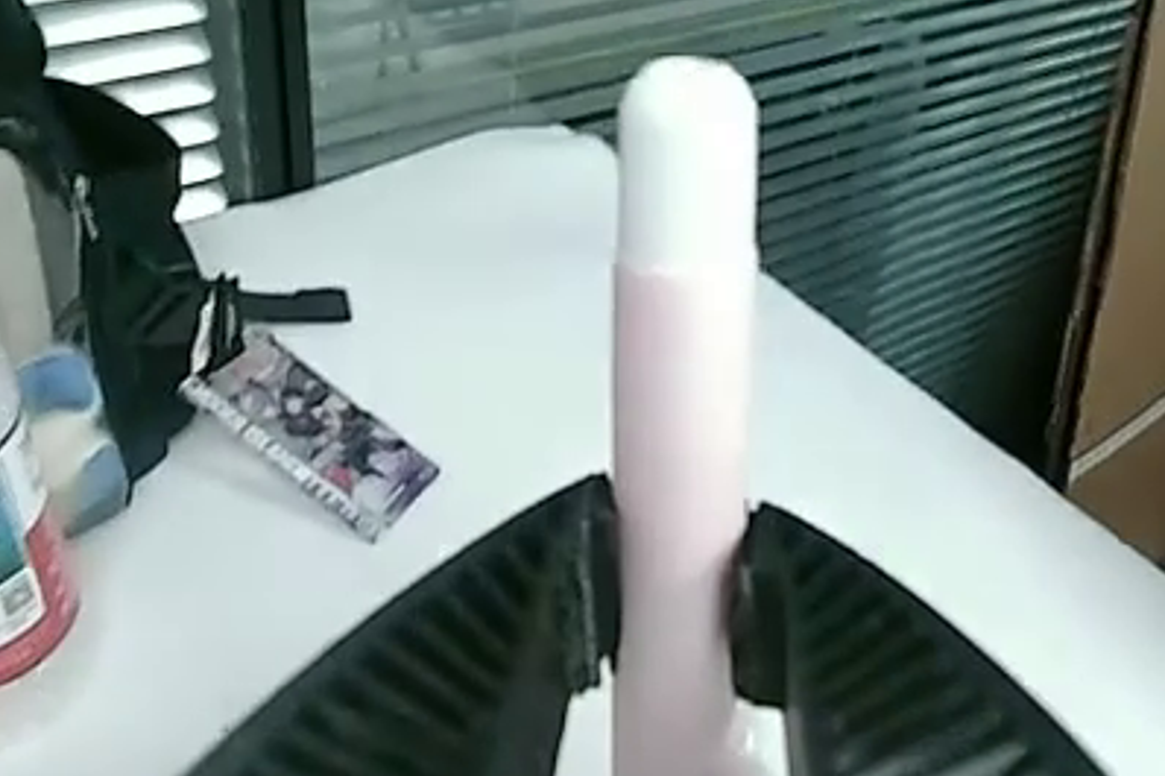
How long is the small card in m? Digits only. 0.091
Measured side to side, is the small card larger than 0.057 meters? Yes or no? No
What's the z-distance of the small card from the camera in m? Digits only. 0.530
